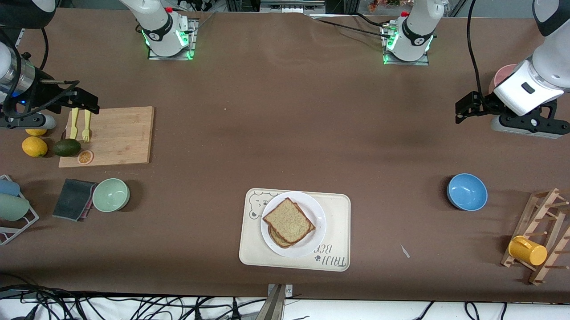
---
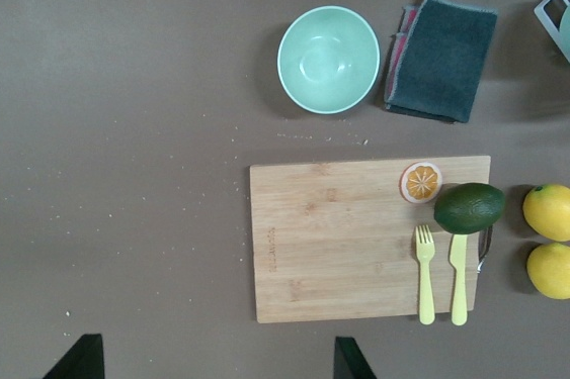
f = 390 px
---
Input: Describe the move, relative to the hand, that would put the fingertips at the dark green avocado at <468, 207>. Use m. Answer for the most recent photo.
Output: 0.288 meters right, then 0.017 meters up, then 0.324 meters forward
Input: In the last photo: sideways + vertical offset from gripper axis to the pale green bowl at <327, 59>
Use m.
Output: 0.114 meters right, then 0.204 meters up
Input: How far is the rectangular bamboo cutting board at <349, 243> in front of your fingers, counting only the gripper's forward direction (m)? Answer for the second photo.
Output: Roughly 0.390 meters
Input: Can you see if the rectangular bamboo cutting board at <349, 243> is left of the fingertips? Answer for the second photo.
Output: No
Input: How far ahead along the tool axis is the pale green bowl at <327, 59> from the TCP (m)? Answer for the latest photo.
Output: Roughly 0.357 meters
